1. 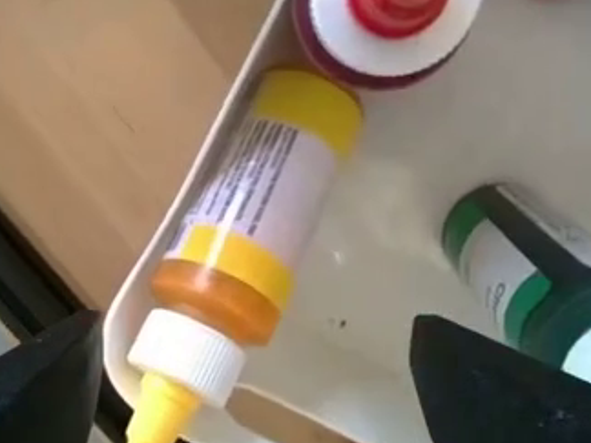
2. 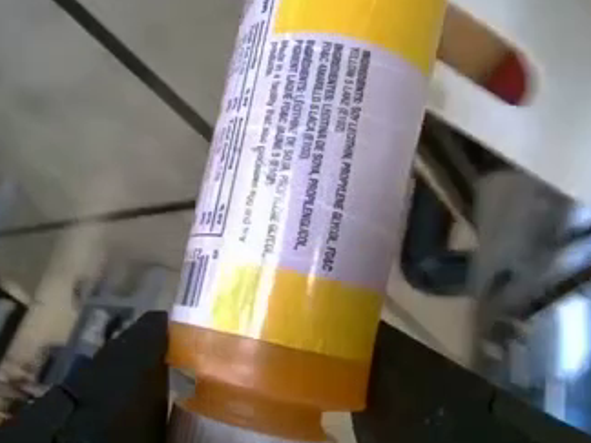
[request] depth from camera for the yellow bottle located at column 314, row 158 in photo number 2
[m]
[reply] 0.086 m
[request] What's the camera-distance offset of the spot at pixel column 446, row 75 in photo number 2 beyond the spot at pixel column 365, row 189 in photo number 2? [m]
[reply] 0.056 m
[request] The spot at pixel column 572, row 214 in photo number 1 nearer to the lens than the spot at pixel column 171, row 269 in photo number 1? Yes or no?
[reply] no
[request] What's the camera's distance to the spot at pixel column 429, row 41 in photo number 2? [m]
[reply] 0.096 m
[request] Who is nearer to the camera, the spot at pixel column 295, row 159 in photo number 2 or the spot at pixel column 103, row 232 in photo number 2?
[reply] the spot at pixel column 295, row 159 in photo number 2
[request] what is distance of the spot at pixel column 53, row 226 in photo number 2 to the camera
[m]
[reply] 3.044 m
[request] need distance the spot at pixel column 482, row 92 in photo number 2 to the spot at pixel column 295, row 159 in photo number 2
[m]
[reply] 0.078 m
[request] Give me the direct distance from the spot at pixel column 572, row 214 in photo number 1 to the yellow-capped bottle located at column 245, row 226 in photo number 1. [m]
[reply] 0.125 m
